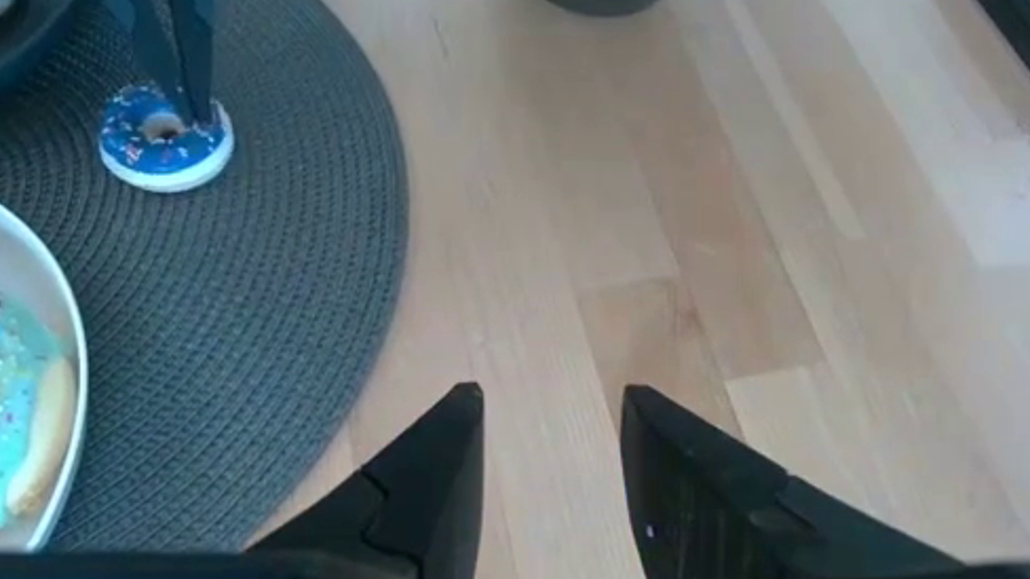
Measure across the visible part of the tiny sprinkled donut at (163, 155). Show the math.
Actual size ≈ 4.8 cm
Edges: (103, 123), (228, 159)
Apparent size = √((228 − 103)² + (159 − 123)²) = 130 px
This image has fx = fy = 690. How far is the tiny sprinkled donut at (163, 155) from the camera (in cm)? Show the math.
Distance = focal length × actual size ÷ apparent size = 690 × 4.8 ÷ 130 = 25.5 cm
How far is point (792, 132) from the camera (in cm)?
32.3
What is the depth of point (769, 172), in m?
0.310
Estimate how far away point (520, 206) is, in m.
0.287
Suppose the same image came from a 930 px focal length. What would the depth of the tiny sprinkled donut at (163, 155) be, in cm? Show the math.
Distance = focal length × actual size ÷ apparent size = 930 × 4.8 ÷ 130 = 34.3 cm
